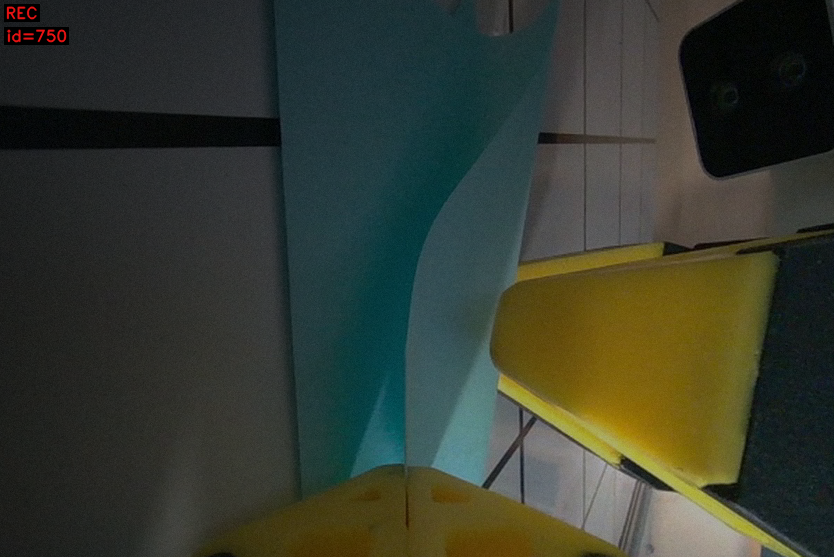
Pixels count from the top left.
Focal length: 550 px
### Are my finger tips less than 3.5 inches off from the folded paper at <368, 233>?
yes

